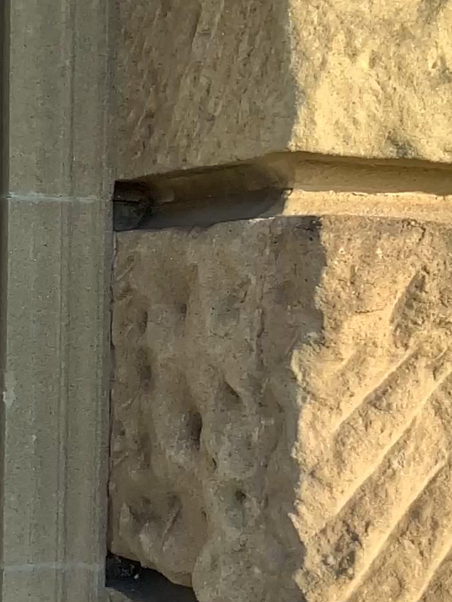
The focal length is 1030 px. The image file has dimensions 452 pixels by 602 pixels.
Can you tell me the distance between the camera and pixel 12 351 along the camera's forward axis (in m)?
1.40

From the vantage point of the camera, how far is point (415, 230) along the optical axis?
1.09 metres

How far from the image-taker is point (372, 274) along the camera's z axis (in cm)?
106

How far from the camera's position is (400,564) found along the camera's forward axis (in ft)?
3.61

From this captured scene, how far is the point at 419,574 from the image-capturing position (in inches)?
43.7

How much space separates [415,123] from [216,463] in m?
0.43

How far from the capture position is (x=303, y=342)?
3.50 feet

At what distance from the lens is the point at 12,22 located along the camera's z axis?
139cm

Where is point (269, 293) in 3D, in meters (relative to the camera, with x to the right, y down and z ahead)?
(0.05, -0.01, 1.09)

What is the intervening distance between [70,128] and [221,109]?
308 mm

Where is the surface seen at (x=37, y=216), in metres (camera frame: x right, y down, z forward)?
(-0.26, -0.12, 1.40)

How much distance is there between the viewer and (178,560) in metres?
1.27

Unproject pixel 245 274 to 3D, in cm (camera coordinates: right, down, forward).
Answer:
(2, -3, 112)

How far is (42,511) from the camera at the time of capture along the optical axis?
1405 mm
